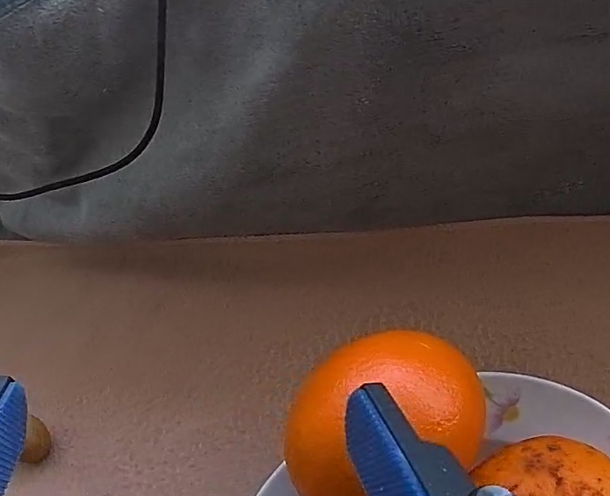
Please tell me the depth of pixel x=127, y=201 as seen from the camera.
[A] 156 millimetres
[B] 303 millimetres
B
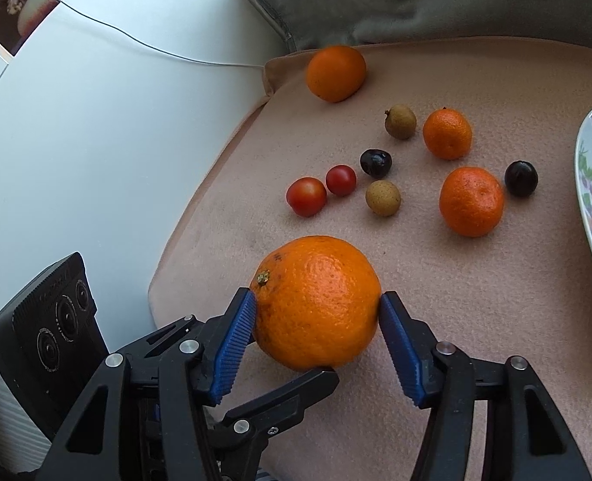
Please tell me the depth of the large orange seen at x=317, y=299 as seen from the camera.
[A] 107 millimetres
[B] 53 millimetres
A
